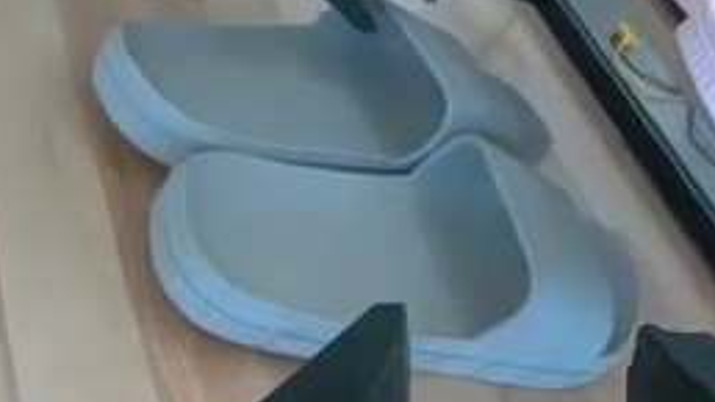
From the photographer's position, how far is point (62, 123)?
37.1cm

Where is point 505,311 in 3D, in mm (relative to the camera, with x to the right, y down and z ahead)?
(60, 44, 357)

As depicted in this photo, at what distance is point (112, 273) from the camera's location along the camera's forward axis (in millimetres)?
334

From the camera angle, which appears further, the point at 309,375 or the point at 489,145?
the point at 489,145

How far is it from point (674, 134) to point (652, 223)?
0.319 feet

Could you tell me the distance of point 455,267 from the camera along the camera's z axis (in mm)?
383

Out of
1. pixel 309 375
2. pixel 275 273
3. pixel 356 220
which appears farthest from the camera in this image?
pixel 356 220

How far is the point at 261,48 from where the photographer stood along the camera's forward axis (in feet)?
1.405

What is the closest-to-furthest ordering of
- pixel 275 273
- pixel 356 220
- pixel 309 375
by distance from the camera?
pixel 309 375 < pixel 275 273 < pixel 356 220

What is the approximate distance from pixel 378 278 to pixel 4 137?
0.154 metres

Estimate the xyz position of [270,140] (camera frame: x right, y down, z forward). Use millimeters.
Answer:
(-36, -26, 381)

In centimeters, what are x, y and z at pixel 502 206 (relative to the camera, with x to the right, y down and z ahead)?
(6.2, 0.2, 37.9)

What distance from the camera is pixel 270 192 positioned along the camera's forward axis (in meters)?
0.361

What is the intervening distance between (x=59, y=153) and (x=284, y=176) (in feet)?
0.285

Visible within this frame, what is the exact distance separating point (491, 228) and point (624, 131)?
1.019ft

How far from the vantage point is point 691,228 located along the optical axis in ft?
1.968

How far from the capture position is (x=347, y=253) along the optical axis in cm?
36.7

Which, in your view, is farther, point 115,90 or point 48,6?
point 48,6

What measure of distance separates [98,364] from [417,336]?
0.121 metres

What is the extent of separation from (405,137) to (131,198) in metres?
0.131

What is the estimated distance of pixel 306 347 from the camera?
0.338m

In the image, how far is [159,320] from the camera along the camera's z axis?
1.085ft

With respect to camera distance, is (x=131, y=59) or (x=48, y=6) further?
(x=48, y=6)
